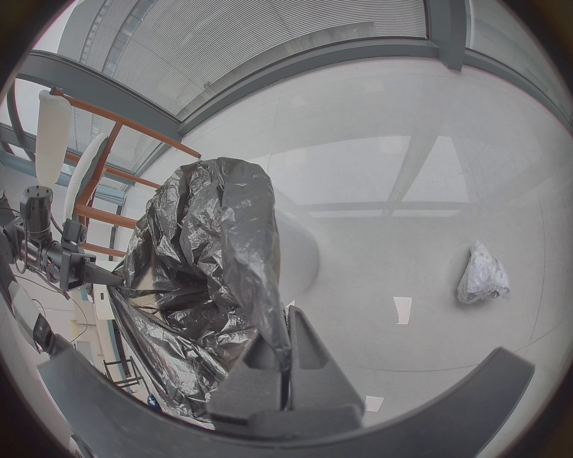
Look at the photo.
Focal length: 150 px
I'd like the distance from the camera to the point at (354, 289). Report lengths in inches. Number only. 11.0
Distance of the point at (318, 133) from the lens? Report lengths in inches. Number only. 14.2
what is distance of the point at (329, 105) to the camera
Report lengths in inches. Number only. 14.0
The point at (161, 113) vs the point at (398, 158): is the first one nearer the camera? No
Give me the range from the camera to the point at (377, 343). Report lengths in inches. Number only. 9.3
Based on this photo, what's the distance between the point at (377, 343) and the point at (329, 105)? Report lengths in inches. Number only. 23.3
